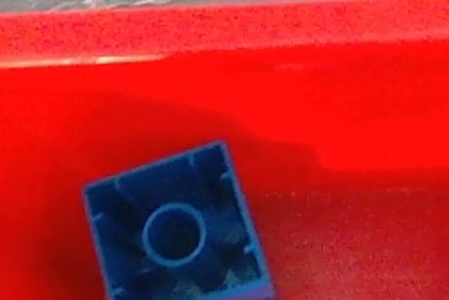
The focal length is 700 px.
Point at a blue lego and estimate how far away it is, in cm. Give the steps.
Pixel: (181, 260)
Opposite edges: (104, 272), (250, 223)
Apparent span = sqrt((250 - 104)^2 + (272 - 223)^2) = 154 px
Real span: about 3.1 cm
Distance from the camera = focal length * real span / apparent span = 700 * 3.1 / 154 = 14.1 cm
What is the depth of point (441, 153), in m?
0.154
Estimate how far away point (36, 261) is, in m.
0.140
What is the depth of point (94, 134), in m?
0.136
